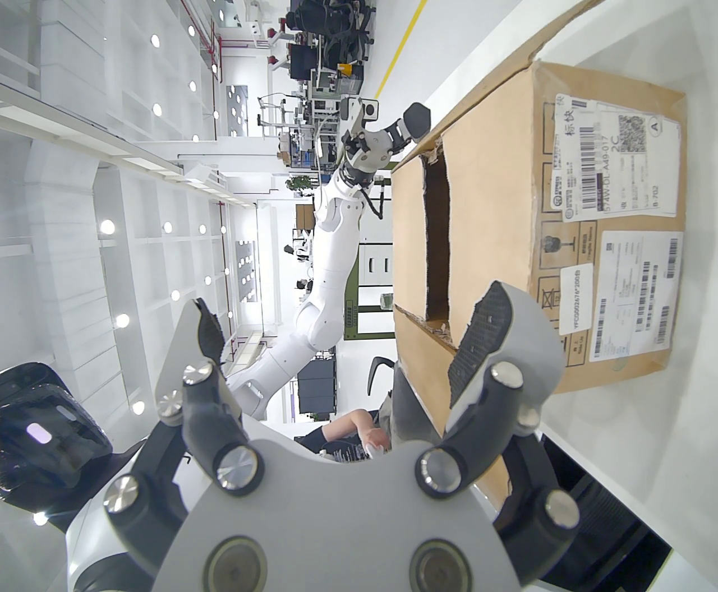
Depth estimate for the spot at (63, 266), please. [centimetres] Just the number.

356.1

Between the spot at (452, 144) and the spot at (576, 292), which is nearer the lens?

spot at (576, 292)

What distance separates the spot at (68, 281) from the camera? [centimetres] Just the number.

362.7

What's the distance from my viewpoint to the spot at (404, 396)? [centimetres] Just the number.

87.3

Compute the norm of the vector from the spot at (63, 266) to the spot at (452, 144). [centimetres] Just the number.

530.8

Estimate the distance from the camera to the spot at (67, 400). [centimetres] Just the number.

40.5

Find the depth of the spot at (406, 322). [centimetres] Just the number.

42.5

